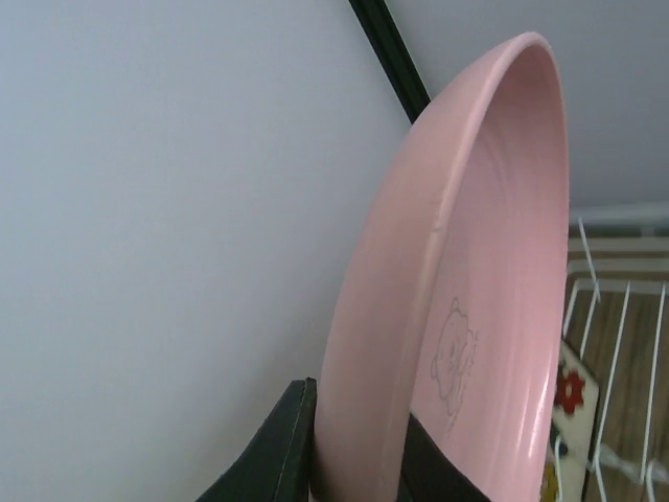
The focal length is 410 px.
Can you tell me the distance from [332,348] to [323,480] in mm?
21

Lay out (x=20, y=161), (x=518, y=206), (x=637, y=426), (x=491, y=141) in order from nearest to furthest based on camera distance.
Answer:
(x=491, y=141)
(x=518, y=206)
(x=20, y=161)
(x=637, y=426)

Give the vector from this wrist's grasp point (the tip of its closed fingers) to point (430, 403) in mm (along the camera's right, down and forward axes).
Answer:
(34, 21, 58)

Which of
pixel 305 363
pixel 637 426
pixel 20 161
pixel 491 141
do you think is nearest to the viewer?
pixel 491 141

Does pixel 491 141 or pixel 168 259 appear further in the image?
pixel 168 259

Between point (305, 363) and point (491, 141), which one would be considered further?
point (305, 363)

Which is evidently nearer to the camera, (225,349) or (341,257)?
(225,349)

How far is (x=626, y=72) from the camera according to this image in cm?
43.1

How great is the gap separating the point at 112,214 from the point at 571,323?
0.489 metres

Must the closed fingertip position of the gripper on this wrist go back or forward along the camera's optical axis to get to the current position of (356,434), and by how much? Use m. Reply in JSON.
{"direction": "back", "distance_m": 0.032}

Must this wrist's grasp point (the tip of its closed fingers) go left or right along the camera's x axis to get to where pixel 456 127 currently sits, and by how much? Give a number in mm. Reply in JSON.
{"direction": "right", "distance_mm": 22}

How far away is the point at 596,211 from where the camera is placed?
559 mm

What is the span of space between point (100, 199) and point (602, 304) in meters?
0.525

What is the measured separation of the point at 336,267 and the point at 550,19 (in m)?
0.369

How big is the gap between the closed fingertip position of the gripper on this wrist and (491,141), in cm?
11.0

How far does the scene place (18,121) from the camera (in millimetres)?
308

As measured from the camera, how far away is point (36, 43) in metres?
0.310

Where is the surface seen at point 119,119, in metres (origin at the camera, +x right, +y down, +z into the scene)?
(-0.192, -0.118, 0.355)

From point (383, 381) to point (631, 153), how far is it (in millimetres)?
569

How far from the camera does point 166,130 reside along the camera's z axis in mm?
383

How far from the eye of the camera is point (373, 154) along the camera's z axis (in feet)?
1.861

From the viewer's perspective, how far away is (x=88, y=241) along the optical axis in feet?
1.138

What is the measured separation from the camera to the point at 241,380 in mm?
456

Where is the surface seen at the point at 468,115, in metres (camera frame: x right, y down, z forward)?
(0.025, -0.027, 0.079)

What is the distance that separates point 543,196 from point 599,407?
1.038ft

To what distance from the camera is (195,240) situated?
16.13 inches

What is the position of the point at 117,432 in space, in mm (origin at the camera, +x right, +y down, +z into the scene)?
(-204, 164, 374)
